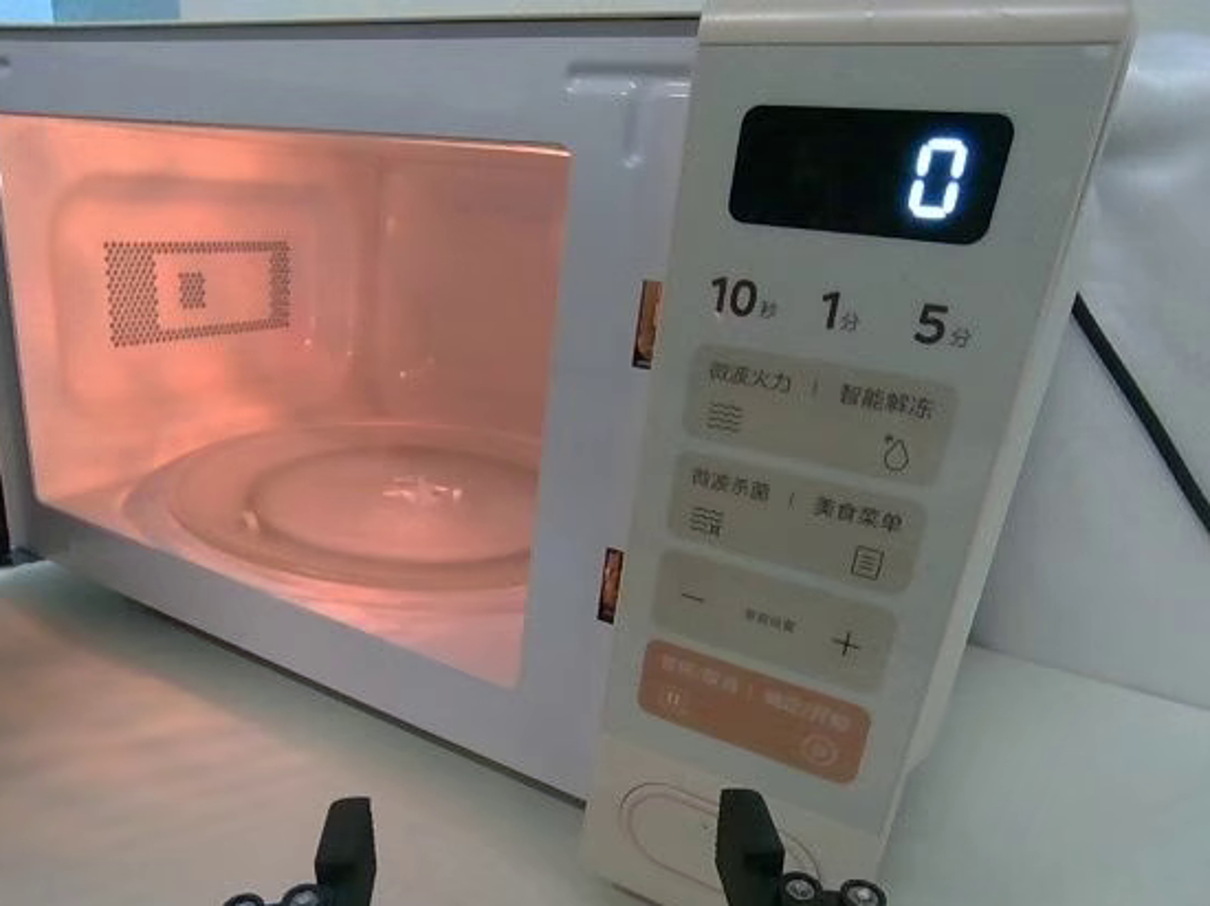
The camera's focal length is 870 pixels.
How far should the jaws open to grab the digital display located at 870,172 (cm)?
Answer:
2.4 centimeters
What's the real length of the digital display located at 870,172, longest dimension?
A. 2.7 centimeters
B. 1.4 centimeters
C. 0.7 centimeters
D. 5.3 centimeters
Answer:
D.
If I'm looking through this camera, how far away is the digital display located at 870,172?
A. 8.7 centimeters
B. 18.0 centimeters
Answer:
B.
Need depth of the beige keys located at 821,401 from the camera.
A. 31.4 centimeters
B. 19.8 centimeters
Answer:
B.
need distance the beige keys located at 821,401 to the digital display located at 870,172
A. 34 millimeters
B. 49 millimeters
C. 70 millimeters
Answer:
B.
